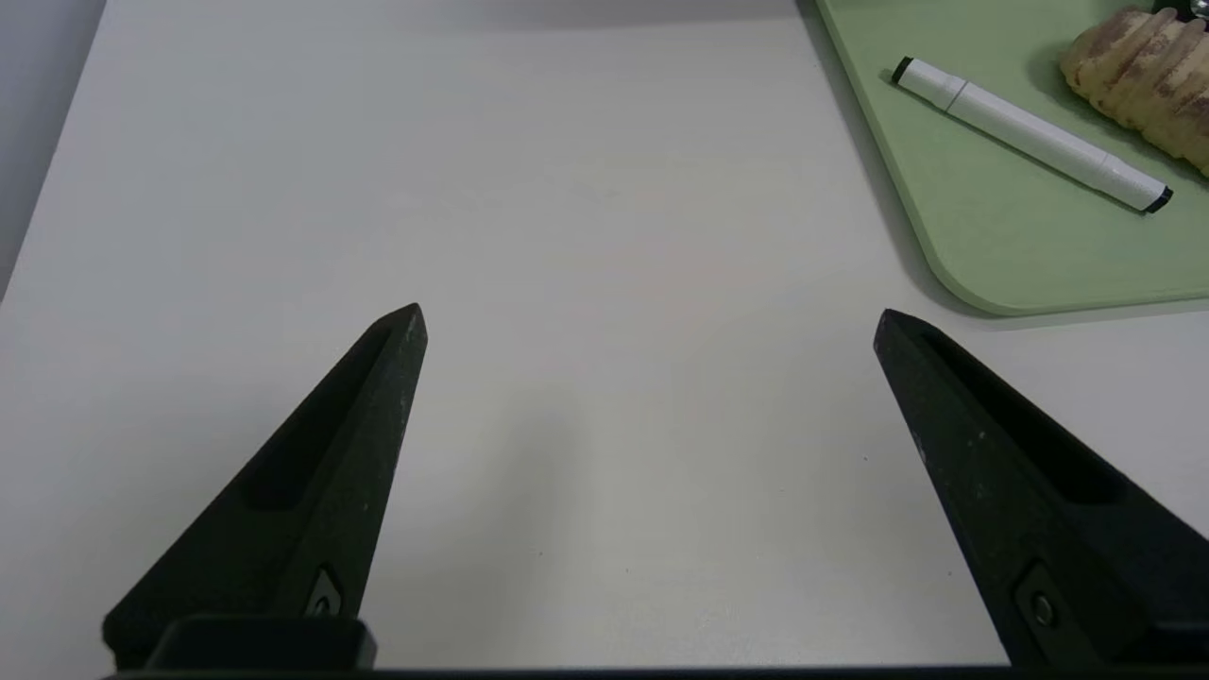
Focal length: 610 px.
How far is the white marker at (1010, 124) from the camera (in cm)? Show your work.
Actual size ≈ 14.8 cm
Edge pixels: (898, 67), (1165, 203)
Apparent size = √((1165 - 898)² + (203 - 67)²) = 300 px
Distance from the camera = focal length × actual size / apparent size = 610 × 14.8 / 300 = 30.1 cm
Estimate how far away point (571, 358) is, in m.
0.265
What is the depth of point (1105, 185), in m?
0.312
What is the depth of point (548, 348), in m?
0.267
